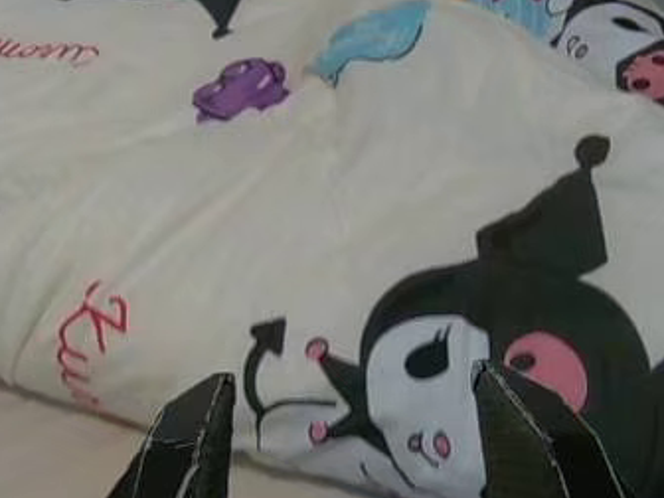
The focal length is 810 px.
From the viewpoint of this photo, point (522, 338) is 14.1 in away.
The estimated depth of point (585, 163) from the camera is 16.4 in.
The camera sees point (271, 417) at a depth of 14.9 in.
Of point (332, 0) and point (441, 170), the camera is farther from point (332, 0).
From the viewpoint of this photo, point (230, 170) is 17.7 in away.
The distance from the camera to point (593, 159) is 16.4 in.
